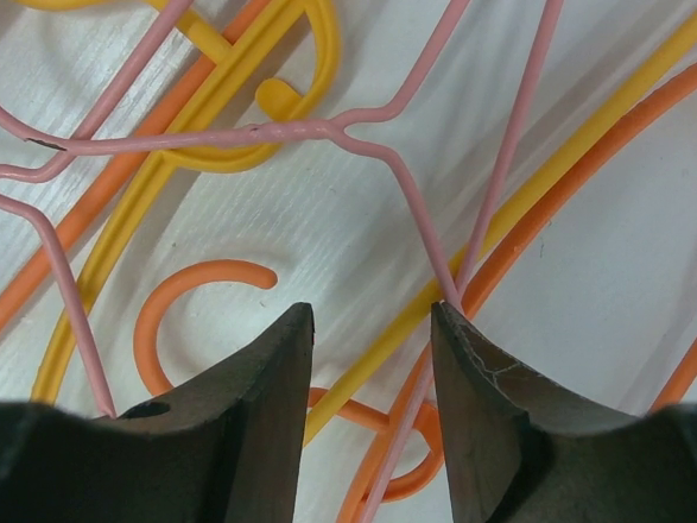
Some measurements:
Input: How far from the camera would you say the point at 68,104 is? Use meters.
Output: about 0.154 meters
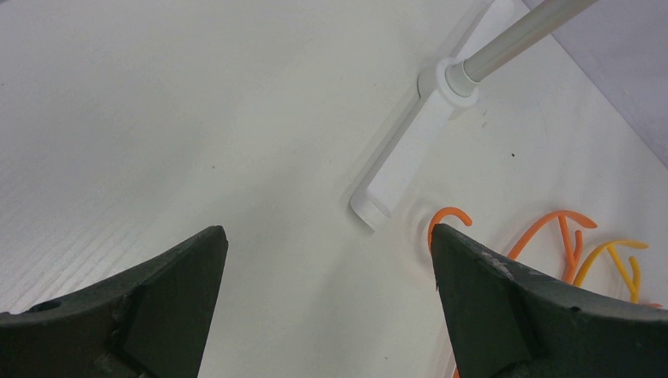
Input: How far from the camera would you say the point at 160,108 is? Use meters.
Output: about 0.250 meters
